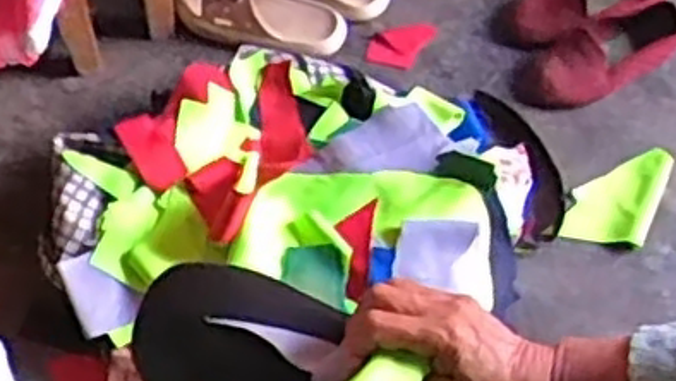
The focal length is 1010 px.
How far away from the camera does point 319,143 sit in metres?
1.14

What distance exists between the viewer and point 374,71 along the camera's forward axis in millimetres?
1270

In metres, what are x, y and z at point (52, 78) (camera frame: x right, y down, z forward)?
(-0.350, -0.138, 1.238)

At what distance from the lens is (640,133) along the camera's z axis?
1.23 metres

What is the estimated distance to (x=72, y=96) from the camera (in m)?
1.22

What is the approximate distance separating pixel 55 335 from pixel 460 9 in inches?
25.55

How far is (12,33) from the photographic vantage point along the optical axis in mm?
1015

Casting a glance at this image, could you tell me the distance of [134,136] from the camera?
42.46 inches

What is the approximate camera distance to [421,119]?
1.13 metres

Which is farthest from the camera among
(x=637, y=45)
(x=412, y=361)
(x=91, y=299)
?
(x=637, y=45)

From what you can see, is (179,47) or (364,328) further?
(179,47)

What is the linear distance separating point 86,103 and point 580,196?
1.961 ft

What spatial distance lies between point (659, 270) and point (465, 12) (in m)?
0.41

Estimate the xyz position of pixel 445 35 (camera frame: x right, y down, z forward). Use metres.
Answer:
(0.137, -0.198, 1.298)

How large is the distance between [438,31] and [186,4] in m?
0.32

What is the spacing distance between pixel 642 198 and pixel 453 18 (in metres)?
0.34

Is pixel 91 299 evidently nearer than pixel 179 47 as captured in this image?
Yes

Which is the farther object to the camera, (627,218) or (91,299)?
(627,218)

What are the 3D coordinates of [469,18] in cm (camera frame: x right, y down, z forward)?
(16.9, -22.2, 131.3)

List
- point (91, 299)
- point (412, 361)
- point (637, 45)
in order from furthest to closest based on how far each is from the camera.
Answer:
point (637, 45), point (91, 299), point (412, 361)

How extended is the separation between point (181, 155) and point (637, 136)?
0.55 m

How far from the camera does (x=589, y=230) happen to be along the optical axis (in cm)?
115.2

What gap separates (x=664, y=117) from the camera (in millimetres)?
1235
